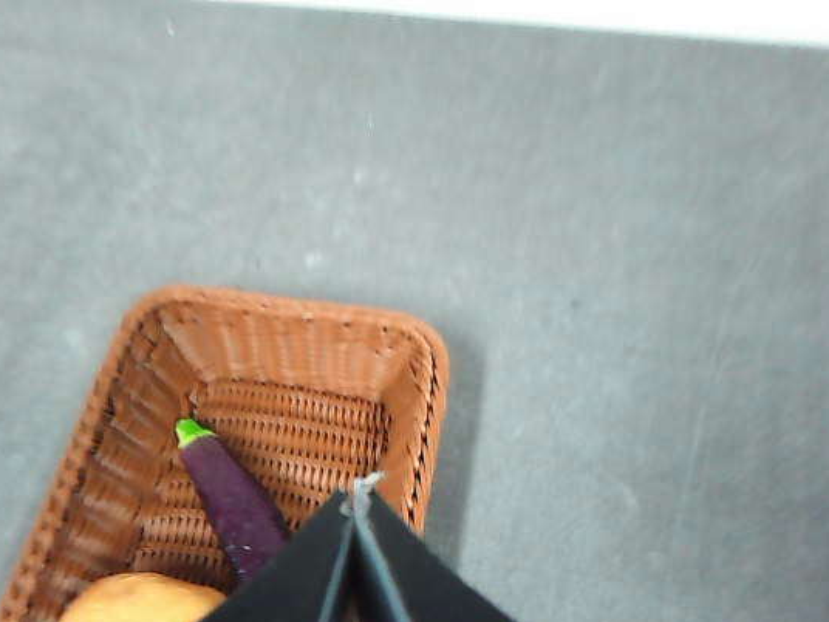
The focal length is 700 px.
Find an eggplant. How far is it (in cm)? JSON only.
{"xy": [246, 519], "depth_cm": 36.3}
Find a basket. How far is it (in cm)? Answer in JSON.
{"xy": [322, 393], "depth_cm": 43.6}
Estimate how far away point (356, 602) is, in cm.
11.6
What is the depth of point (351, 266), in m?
0.492
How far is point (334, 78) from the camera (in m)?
0.582
